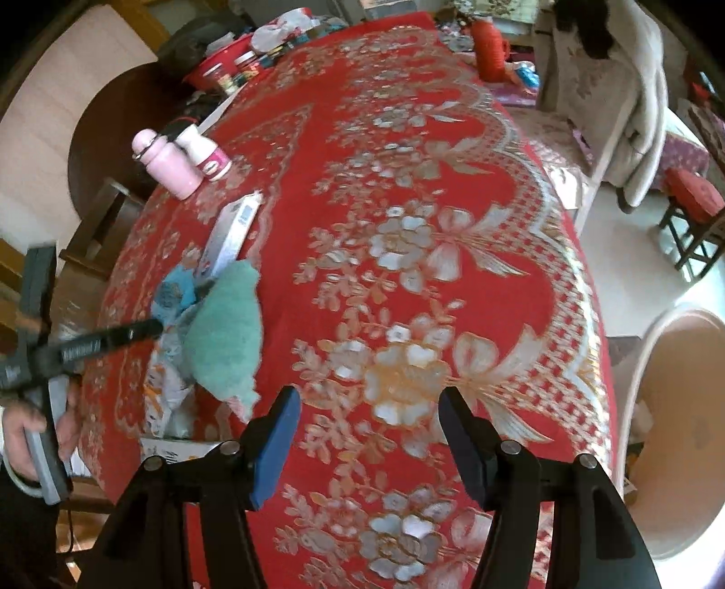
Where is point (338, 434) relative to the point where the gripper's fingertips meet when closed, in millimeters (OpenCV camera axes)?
(-17, 33, 34)

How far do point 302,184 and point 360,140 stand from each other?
0.286 ft

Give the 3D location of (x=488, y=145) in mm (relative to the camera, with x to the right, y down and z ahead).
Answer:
(120, -171, 213)

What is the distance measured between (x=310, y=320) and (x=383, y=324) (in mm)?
56

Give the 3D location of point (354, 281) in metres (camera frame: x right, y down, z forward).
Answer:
(-0.008, -0.029, 0.202)

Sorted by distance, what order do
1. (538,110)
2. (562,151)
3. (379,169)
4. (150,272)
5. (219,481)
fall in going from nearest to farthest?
(219,481)
(379,169)
(150,272)
(562,151)
(538,110)

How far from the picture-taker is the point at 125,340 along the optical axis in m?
0.185

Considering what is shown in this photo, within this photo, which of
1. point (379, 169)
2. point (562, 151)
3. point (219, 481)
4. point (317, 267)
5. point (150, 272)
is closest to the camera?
point (219, 481)

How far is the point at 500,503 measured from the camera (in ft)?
0.175

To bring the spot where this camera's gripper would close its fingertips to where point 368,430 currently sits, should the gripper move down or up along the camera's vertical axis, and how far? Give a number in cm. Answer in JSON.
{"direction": "down", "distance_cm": 2.8}

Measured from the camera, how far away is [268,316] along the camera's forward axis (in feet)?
0.716

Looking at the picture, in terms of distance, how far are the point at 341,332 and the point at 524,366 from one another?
0.120 meters

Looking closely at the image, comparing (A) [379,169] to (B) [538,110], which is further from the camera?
(B) [538,110]

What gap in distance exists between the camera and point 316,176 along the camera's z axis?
0.272 meters

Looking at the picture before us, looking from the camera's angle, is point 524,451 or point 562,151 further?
point 562,151

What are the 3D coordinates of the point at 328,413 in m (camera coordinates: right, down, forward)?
(-0.023, 0.058, 0.171)

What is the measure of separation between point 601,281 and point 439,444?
3.564 ft

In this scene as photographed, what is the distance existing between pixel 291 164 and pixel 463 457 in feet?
1.158

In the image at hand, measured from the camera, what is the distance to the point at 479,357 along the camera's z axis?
0.153m

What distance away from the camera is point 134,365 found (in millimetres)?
280

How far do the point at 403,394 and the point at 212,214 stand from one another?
0.351 meters

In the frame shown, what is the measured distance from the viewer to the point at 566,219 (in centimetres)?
16.9

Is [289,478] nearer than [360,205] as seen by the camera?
Yes

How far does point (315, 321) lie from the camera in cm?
20.0

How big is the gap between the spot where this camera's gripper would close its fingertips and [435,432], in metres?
0.049

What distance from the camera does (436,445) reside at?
0.468 feet

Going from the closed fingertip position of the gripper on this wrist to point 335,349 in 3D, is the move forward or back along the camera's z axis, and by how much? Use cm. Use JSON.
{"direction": "forward", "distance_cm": 5.7}
